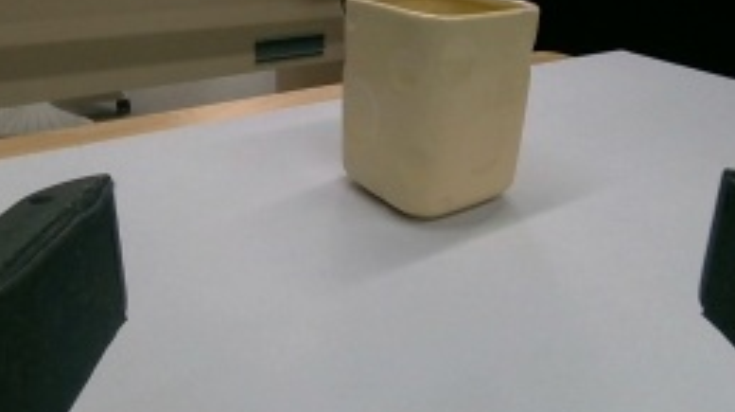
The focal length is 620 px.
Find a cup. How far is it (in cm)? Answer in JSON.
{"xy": [441, 38], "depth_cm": 28.6}
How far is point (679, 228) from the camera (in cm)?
33.3
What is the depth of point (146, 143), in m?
0.42
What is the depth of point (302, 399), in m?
0.21
